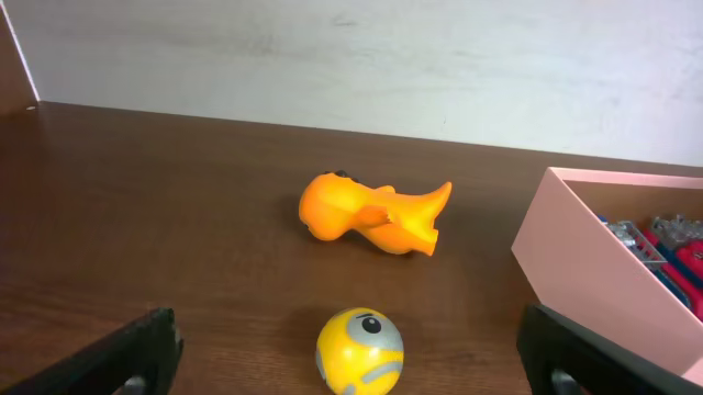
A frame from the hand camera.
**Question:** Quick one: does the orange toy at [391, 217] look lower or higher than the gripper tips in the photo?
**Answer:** Higher.

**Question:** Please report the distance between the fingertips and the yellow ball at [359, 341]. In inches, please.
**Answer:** About 5.1 in.

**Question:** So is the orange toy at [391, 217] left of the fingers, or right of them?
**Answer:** Right.

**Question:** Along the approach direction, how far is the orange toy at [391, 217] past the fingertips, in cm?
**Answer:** About 21.4 cm.

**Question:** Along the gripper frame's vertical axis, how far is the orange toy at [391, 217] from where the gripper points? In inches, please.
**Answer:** Down: 3.4 in.

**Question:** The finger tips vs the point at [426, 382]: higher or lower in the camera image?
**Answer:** Higher.

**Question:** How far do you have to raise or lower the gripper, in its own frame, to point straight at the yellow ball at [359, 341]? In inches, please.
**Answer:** Down: 3.9 in.

